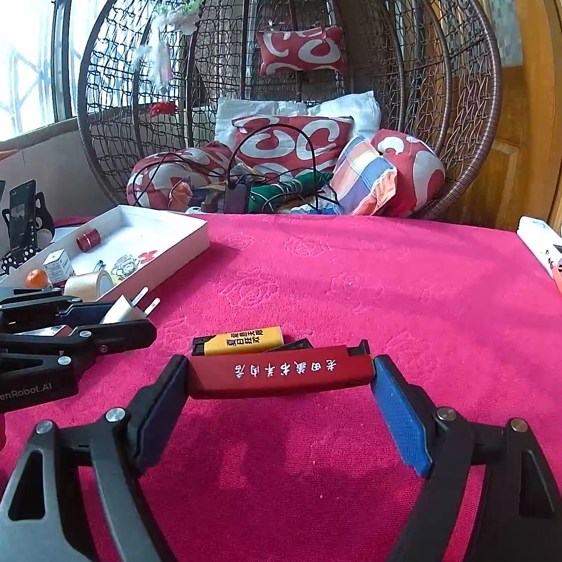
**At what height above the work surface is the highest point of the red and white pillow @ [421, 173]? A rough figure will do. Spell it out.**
twelve centimetres

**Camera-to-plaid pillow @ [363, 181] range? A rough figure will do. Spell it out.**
forty-six centimetres

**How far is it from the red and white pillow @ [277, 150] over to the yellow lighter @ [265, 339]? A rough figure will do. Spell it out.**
seventy-one centimetres

